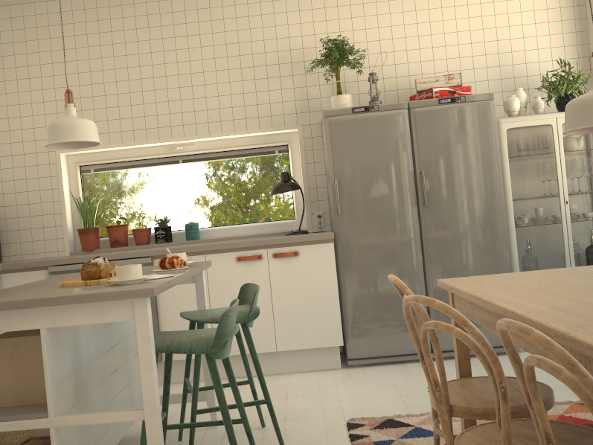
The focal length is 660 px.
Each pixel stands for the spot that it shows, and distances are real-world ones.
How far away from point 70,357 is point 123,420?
370mm

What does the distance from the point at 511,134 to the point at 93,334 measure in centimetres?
314

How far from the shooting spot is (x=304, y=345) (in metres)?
4.44

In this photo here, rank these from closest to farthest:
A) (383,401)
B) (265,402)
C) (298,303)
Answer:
(265,402) → (383,401) → (298,303)

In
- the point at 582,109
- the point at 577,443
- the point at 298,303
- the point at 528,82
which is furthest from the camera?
the point at 528,82

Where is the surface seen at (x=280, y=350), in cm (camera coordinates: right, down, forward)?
(-11, 86, 444)

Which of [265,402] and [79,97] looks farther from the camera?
[79,97]

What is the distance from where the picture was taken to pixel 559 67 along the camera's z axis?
4606 millimetres

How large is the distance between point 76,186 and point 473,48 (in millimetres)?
3222

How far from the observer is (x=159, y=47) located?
499 cm

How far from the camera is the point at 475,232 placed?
4.47 meters

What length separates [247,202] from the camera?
517cm

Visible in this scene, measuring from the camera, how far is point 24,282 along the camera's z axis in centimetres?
444

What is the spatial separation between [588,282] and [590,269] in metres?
0.37

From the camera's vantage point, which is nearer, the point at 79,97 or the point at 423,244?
the point at 423,244

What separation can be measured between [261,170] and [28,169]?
179 cm

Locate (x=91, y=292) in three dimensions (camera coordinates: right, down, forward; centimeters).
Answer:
(-66, 23, 212)

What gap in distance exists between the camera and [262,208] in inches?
203

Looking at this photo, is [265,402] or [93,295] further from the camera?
[265,402]

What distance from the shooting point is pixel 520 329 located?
1.11 meters

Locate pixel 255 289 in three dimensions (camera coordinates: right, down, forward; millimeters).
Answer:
(-193, 316, 3093)

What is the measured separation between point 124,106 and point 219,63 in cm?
80

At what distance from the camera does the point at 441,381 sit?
204 cm
